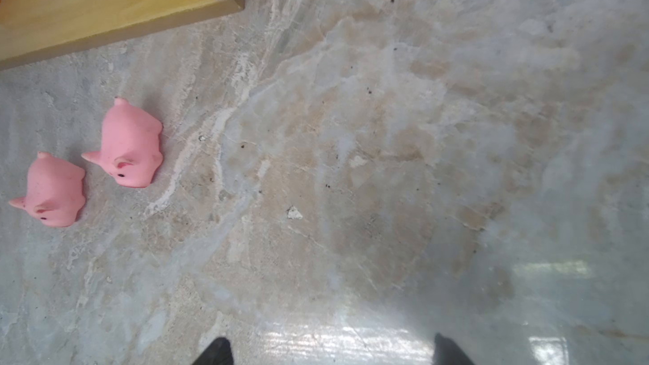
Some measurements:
(1) What horizontal-and-vertical displacement aligns the gripper with the smooth pink pig at column 131, row 144?
A) 4 inches to the left and 1 inch up
B) 4 inches to the right and 1 inch up
C) 4 inches to the left and 1 inch down
D) 4 inches to the right and 1 inch down
Solution: A
(2) Along the approach direction, how far must the gripper still advance to reach the smooth pink pig at column 131, row 144?
A) 2 inches
B) 4 inches
Solution: B
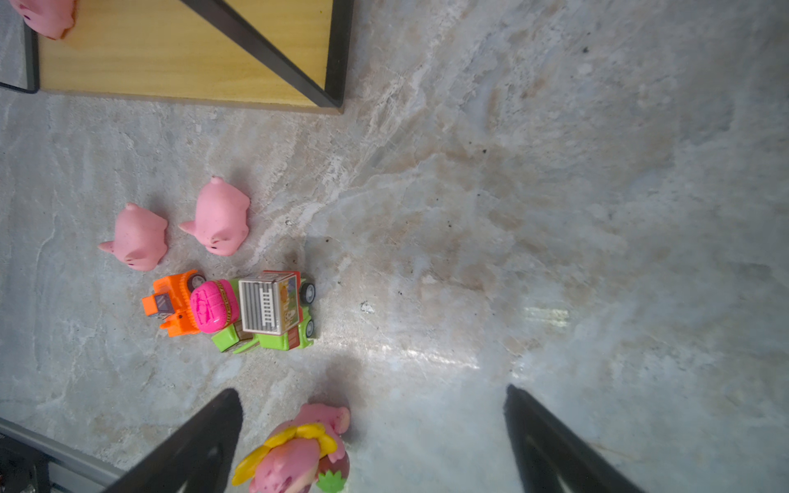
(3) What horizontal-and-vertical displacement aligns the gripper with the flower bear at column 299, row 452?
A) 2 inches to the right and 3 inches up
B) 2 inches to the left and 3 inches down
C) 2 inches to the right and 3 inches down
D) 2 inches to the left and 3 inches up
Solution: B
(4) Along the approach direction, how far must the gripper still advance to reach the flower bear at column 299, row 452?
Solution: 1 inch.
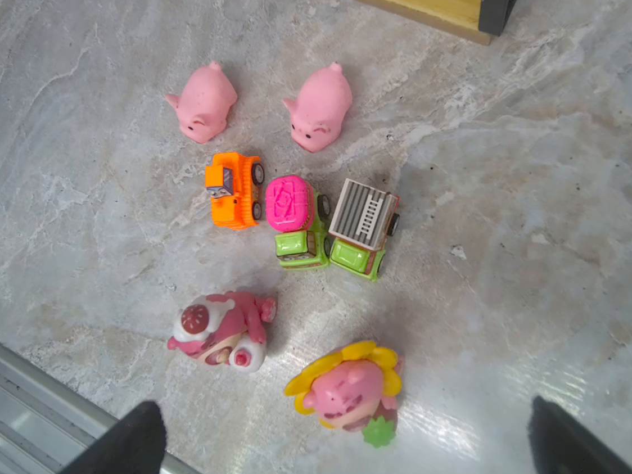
(5) Along the approach direction, how far must the gripper still advance to reach the orange mini car at column 234, row 189?
A) 4 inches
B) 13 inches
C) 6 inches
D) 9 inches
Solution: C
